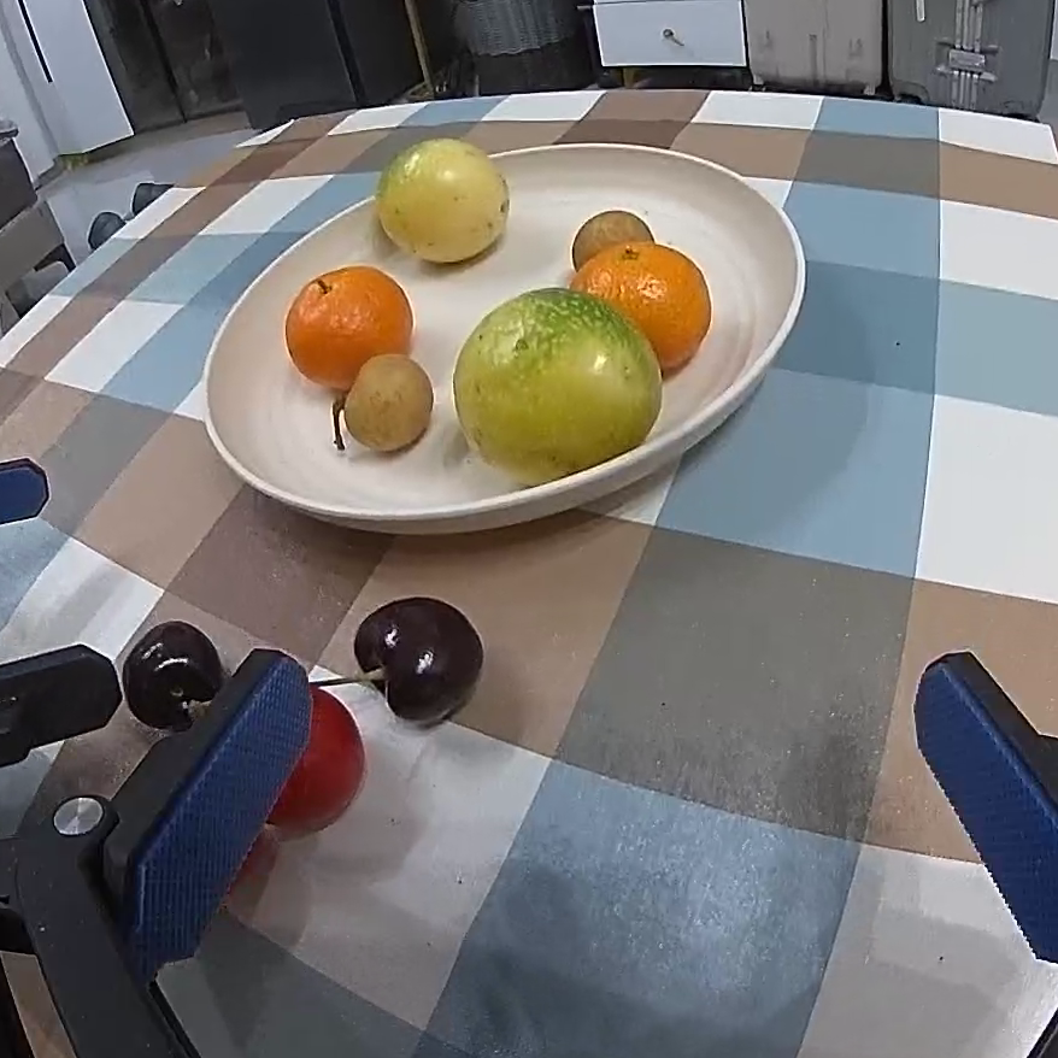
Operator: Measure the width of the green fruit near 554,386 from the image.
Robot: 5.1 centimetres
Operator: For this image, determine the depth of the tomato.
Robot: 13.9 centimetres
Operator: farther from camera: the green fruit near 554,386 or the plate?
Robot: the plate
